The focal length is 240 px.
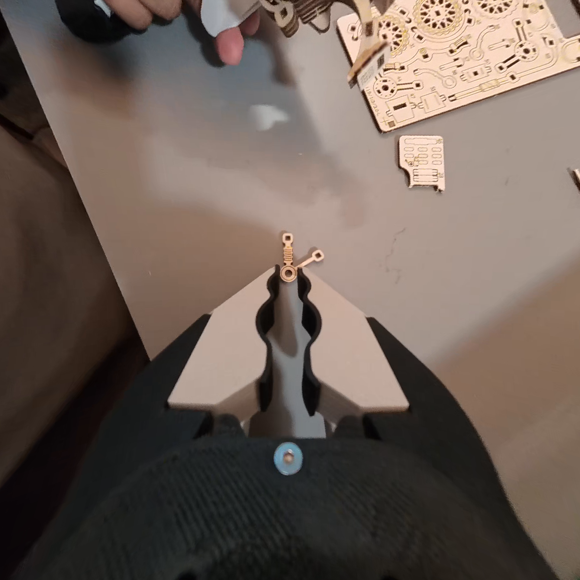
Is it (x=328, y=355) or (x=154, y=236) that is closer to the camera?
(x=328, y=355)

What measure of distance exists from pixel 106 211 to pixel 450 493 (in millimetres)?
212

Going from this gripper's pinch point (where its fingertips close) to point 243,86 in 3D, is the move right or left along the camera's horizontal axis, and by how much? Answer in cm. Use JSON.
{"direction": "left", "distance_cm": 3.3}

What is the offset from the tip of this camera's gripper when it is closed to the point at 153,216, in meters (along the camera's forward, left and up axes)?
(0.009, 0.091, 0.034)

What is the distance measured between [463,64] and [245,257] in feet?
0.651

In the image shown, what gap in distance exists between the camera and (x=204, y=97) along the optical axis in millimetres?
170

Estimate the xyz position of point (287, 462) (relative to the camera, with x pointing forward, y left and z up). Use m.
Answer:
(0.053, 0.000, -0.038)

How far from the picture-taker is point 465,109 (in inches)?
6.52

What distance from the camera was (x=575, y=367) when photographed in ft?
0.483

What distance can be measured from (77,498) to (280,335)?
112 mm

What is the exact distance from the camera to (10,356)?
0.131 metres

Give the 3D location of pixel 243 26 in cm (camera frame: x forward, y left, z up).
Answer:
(14.9, 2.9, 16.1)

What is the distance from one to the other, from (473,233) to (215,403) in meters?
0.179

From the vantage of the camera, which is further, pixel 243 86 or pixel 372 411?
pixel 243 86

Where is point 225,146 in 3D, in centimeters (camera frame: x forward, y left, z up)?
(16.6, 4.4, 9.8)

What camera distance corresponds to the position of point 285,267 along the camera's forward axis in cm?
15.4

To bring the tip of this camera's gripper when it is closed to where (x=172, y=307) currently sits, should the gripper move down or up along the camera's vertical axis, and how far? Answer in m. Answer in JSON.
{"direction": "down", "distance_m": 0.025}

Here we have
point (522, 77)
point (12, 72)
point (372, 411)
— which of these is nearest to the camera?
point (372, 411)

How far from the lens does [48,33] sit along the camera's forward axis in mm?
176

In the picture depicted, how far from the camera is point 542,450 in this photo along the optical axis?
14.3 cm

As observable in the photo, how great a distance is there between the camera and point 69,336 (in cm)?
14.9

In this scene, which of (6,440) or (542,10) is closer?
(6,440)

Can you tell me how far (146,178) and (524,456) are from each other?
0.958ft

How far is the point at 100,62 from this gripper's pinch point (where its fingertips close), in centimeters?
20.1

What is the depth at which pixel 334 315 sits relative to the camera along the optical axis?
0.095 metres

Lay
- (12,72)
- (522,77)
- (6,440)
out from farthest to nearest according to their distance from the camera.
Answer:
1. (12,72)
2. (522,77)
3. (6,440)
